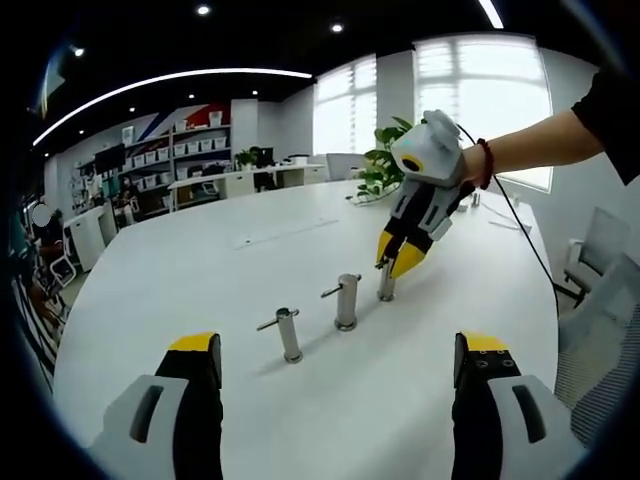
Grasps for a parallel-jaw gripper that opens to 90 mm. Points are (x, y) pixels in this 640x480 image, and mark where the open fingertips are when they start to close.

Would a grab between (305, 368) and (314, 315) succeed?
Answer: No

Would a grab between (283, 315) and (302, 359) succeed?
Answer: Yes

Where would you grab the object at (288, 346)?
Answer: [[278, 361], [302, 317]]

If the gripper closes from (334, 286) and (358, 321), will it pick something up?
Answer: Yes

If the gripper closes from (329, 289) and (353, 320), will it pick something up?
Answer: Yes

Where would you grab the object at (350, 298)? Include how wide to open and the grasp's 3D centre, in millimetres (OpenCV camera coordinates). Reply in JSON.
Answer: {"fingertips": [[318, 295], [370, 316]], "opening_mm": 62, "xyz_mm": [11, 65, 212]}

